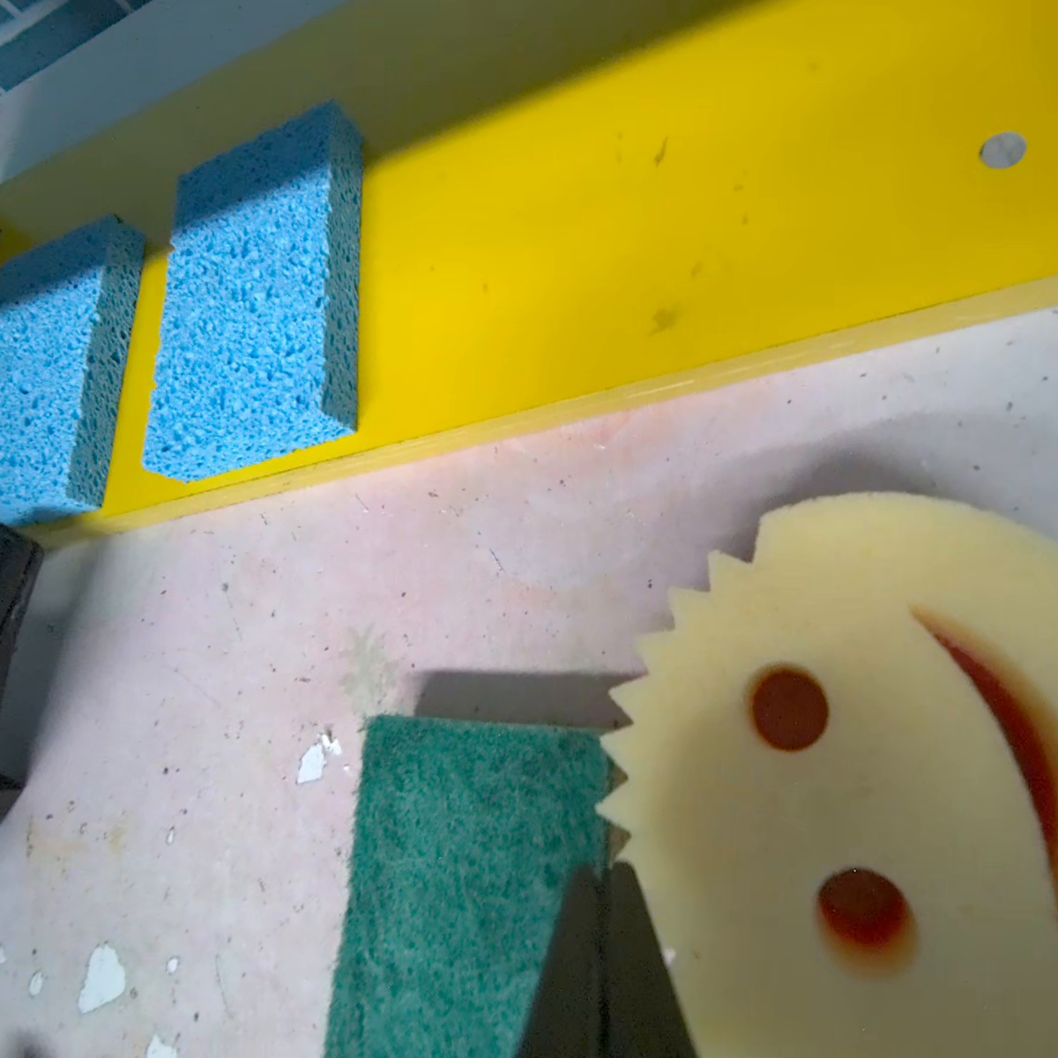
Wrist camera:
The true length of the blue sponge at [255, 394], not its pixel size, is 11.9 cm.
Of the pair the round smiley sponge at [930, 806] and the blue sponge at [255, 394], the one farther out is the blue sponge.
